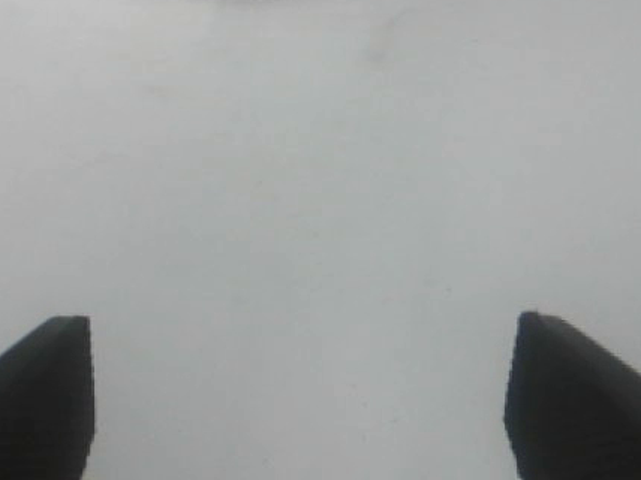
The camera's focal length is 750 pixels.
Measured from the camera, the farther of point (351, 416) and point (32, 150) is point (32, 150).
As the crow flies, point (538, 371) to point (32, 150) is 39.1cm.
Point (375, 471) lies at roughly 33.9cm from the camera.
The estimated distance from point (477, 281) to point (351, 416) is 9.7cm.
Of point (538, 371) and point (12, 326), the lower depth value goes to point (538, 371).
The direct distance between point (358, 329) and point (375, 471) works out to 6.8cm.
From the lens, point (477, 281) is about 39.2cm away.
The range from the camera to point (358, 329) is 37.6cm.
